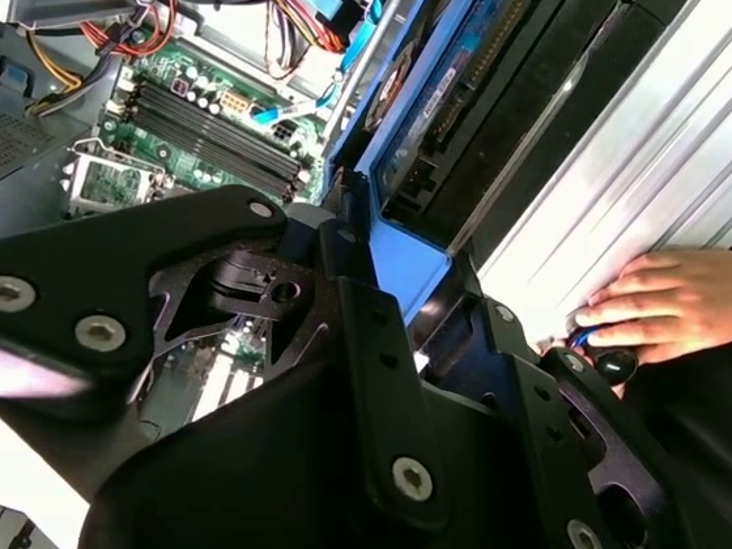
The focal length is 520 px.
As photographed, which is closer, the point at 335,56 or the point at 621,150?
the point at 335,56

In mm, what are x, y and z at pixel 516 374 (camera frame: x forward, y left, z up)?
(96, -28, -18)

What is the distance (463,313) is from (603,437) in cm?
4.1

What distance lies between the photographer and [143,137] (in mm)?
397

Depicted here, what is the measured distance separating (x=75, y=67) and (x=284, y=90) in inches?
6.19

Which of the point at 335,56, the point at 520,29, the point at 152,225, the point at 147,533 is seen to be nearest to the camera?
the point at 147,533

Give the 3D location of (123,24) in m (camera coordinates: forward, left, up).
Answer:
(0.342, 0.164, 0.169)

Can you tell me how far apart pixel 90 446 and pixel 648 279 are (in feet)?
1.540

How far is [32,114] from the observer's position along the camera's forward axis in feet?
1.228

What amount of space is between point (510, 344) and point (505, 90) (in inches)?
2.51

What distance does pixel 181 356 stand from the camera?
0.473 m

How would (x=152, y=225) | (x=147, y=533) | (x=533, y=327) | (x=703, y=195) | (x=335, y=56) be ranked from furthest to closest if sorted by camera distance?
(x=533, y=327), (x=703, y=195), (x=335, y=56), (x=152, y=225), (x=147, y=533)

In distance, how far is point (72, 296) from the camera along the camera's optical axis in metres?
0.068

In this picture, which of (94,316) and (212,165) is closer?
(94,316)

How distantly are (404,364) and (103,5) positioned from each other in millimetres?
319

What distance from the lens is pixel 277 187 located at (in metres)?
0.408

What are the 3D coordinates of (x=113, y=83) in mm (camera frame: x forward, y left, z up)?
(383, 190, 144)

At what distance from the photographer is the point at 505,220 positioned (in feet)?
0.841

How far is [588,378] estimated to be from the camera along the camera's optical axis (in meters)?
0.114

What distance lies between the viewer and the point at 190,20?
357mm

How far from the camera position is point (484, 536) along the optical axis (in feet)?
0.229

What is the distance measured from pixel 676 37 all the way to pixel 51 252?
1.436 ft

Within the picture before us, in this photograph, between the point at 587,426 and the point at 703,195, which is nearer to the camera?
the point at 587,426
